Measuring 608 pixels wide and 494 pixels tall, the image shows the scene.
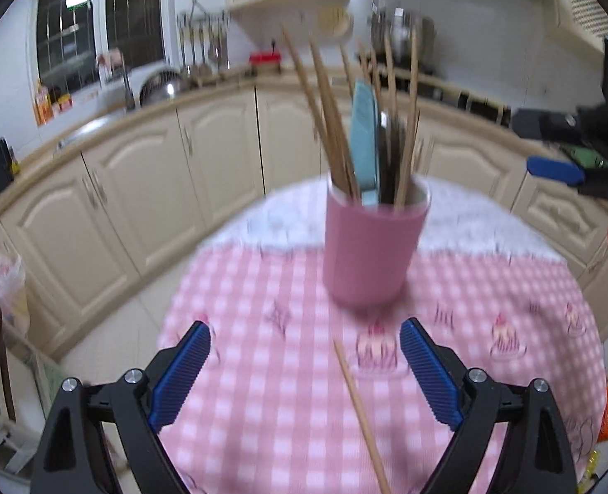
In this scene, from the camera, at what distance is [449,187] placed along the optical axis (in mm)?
397

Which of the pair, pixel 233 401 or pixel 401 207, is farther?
pixel 401 207

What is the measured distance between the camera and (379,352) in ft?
0.640

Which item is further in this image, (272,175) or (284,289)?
(272,175)

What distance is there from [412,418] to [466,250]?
0.706ft

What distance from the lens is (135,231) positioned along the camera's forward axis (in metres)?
0.941

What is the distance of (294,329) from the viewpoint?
21.3cm

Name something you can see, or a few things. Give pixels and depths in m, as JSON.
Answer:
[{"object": "pink checked cloth", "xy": [285, 390], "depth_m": 0.173}, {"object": "light blue utensil", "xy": [363, 137], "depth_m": 0.195}, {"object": "pink cup", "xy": [374, 254], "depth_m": 0.179}]

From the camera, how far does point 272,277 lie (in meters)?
0.257

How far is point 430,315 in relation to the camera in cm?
21.8

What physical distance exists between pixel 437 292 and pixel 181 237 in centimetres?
119.7

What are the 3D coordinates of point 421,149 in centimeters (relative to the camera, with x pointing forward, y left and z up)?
(77.3, -40.5, 33.8)

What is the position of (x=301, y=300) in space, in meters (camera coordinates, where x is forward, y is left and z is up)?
(0.236, 0.003, -0.050)

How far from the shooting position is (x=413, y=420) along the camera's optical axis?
0.484ft

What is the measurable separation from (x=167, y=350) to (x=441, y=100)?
3.298 feet

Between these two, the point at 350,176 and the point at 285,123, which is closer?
the point at 350,176

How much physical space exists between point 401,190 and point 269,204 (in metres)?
0.202

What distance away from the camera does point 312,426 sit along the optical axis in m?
0.151
